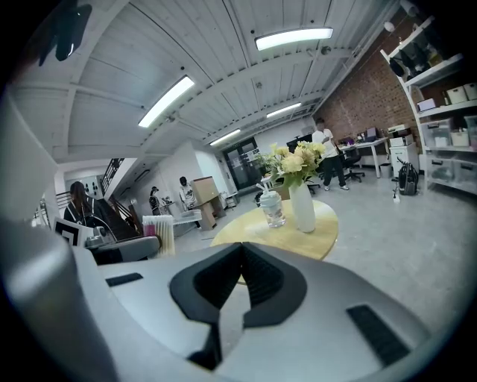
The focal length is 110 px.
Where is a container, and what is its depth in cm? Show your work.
Pixel: (270, 201)
Endpoints: (264, 212), (282, 206)
Size in the image = sqrt((282 - 264)^2 + (212 - 206)^2) = 19 px
Physical size ≈ 7.8 cm
Distance from the camera = focal length * physical size / size in the image = 110 * 7.8 / 19 = 45.2 cm
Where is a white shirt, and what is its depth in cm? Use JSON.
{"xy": [332, 153], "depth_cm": 191.6}
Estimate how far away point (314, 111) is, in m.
3.648
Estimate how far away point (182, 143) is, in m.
3.423
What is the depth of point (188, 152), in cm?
343.4
